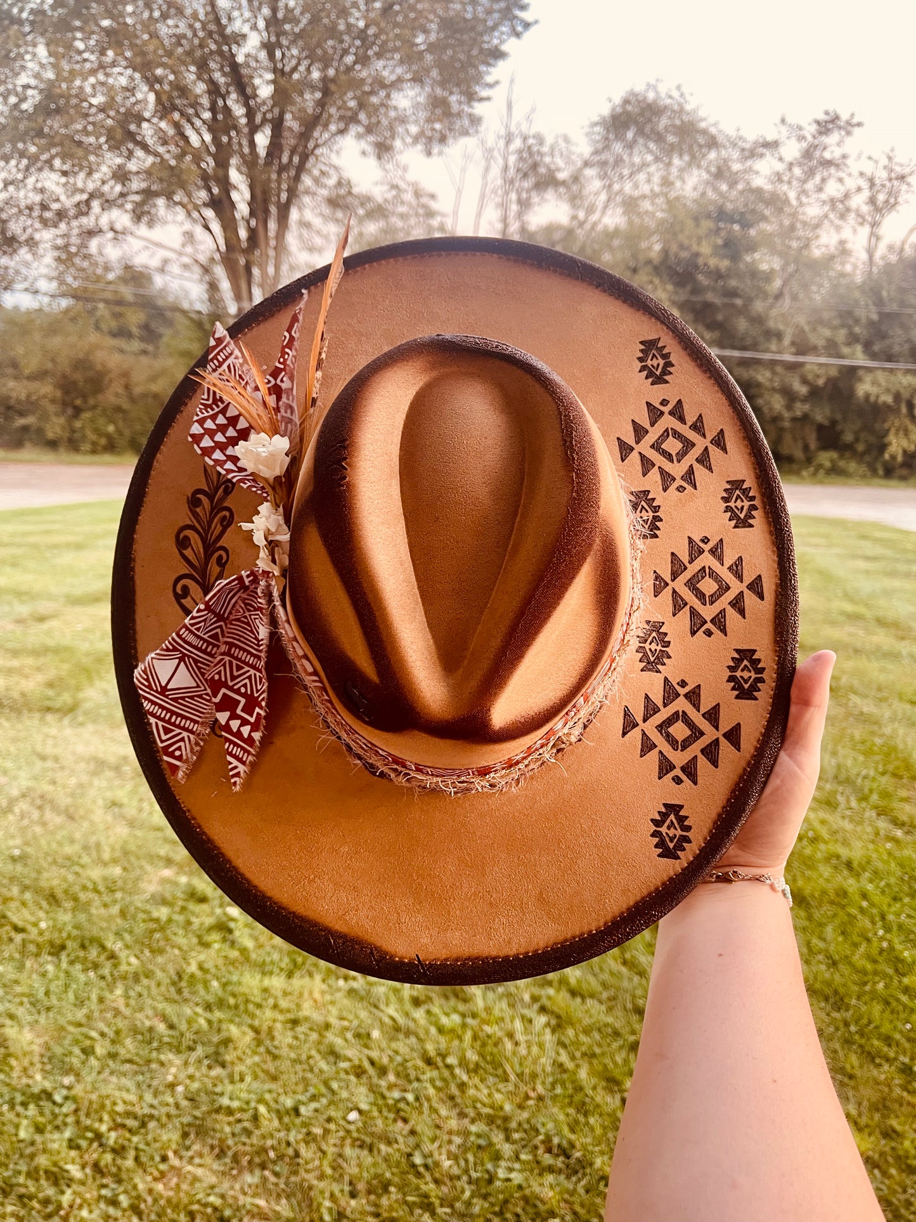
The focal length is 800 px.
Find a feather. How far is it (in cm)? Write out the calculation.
Position in the image: (319, 336)
Endpoints: (302, 449), (348, 217)
Size in the image = √((348 − 302)² + (449 − 217)²) = 237 px
Physical size ≈ 11.9 cm
Distance = focal length × physical size ÷ size in the image = 800 × 11.9 ÷ 237 = 40.2 cm
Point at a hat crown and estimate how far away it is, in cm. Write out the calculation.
Position in the image: (457, 549)
Endpoints: (453, 765), (461, 336)
Size in the image = √((461 − 453)² + (765 − 336)²) = 429 px
Physical size ≈ 19.0 cm
Distance = focal length × physical size ÷ size in the image = 800 × 19.0 ÷ 429 = 35.4 cm
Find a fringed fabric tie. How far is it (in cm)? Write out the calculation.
Position in the image: (214, 676)
Endpoints: (180, 779), (248, 569)
Size in the image = √((248 − 180)² + (779 − 569)²) = 221 px
Physical size ≈ 11.6 cm
Distance = focal length × physical size ÷ size in the image = 800 × 11.6 ÷ 221 = 42.0 cm
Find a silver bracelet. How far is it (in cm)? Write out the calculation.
Position in the image: (751, 879)
Endpoints: (709, 872), (790, 891)
Size in the image = √((790 − 709)² + (891 − 872)²) = 83 px
Physical size ≈ 5.5 cm
Distance = focal length × physical size ÷ size in the image = 800 × 5.5 ÷ 83 = 53.0 cm
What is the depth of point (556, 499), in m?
0.35
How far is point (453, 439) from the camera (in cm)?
35.7
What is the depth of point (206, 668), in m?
0.42
